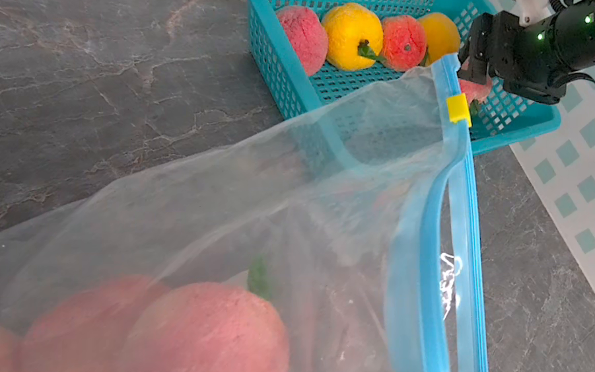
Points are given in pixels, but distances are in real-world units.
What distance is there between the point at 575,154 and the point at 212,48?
0.508 meters

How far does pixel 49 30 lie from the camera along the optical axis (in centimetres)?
45.5

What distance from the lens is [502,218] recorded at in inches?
21.04

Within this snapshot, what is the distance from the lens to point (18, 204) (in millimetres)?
377

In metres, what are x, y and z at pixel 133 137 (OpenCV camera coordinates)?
(-0.129, -0.038, 0.430)

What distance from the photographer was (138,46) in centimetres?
47.8

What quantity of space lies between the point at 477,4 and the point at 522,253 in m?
0.334

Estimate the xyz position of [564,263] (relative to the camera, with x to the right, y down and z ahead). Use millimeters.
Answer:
(362, 99, 533)

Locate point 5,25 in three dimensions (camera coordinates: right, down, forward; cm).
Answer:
(-22.4, -12.1, 44.3)

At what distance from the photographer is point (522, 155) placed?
668 millimetres

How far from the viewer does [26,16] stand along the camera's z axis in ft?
1.490

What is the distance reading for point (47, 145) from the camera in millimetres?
405

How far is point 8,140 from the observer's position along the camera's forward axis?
1.304 ft

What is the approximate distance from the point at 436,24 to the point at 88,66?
15.49 inches

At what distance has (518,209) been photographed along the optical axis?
553 mm

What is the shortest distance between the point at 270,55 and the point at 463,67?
207mm
